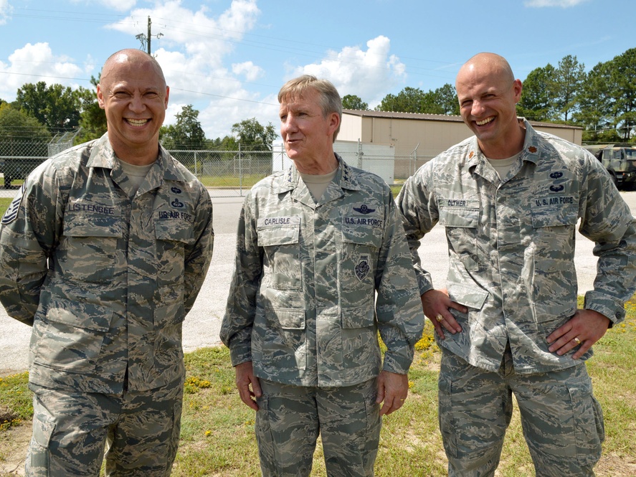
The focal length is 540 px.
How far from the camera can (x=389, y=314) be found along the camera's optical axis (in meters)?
2.44

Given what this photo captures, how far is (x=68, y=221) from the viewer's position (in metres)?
2.32

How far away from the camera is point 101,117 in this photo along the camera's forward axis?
26.3 meters

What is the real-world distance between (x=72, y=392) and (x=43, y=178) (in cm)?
92

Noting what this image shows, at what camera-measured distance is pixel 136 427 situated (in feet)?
7.98

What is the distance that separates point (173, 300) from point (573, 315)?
6.20ft

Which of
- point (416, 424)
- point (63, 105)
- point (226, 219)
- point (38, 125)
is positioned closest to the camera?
point (416, 424)

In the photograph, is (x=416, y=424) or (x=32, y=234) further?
(x=416, y=424)

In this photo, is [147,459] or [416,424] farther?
[416,424]

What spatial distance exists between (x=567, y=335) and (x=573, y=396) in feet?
0.89

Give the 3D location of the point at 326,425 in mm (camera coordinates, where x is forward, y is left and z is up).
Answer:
(2373, -38, -827)

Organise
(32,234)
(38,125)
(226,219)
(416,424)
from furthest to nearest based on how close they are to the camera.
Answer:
(38,125) → (226,219) → (416,424) → (32,234)

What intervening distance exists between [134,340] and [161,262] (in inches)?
14.3

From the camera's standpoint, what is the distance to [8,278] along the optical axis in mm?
2345

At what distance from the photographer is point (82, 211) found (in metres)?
2.33

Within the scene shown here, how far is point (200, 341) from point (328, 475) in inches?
126

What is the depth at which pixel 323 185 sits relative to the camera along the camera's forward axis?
2.50 meters

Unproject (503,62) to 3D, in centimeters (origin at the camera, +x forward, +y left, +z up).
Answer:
(253, -88, 83)

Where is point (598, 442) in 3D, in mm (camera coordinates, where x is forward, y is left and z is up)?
(2442, -1275, -926)

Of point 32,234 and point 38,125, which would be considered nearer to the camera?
point 32,234

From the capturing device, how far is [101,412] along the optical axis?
7.46 ft

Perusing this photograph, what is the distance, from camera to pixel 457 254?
8.90ft

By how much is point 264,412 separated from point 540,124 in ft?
173
